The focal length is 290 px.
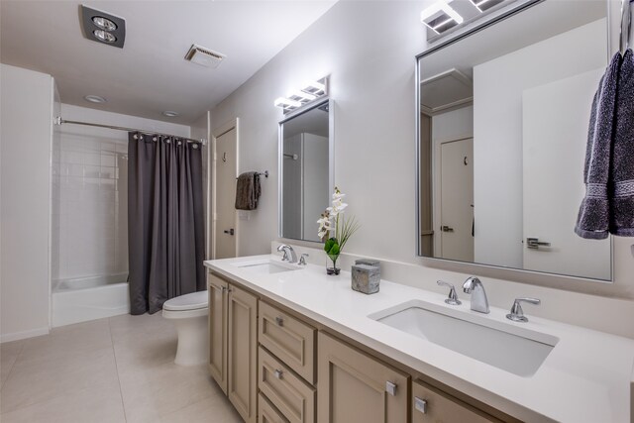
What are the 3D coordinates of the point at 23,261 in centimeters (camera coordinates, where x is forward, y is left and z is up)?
(256, 263, -44)

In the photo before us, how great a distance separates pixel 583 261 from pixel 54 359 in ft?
10.8

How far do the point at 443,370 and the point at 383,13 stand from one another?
5.18 feet

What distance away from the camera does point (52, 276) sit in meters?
2.78

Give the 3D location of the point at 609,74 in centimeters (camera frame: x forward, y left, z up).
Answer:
(61, -63, 29)

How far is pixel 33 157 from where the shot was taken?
2594 millimetres

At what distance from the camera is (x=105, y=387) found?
73.0 inches

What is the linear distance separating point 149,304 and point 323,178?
2.71 metres

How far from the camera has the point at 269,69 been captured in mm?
2383

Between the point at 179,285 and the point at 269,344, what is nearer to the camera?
the point at 269,344

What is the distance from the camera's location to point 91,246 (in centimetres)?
359

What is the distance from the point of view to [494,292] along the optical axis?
3.28 feet

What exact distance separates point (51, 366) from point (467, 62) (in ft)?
10.7

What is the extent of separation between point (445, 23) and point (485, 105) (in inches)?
16.3

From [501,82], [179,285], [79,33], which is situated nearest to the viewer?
[501,82]

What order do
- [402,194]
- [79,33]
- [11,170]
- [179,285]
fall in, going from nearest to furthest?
[402,194]
[79,33]
[11,170]
[179,285]

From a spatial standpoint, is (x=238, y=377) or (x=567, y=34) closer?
(x=567, y=34)

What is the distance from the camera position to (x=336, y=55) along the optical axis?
1742 mm

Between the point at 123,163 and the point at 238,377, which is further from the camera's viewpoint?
the point at 123,163

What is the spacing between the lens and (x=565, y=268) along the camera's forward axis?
89 cm

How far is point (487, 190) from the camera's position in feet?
3.52

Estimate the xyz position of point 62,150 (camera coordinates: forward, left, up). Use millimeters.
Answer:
(3395, 3013, 728)

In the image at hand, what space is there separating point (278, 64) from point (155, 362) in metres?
2.49
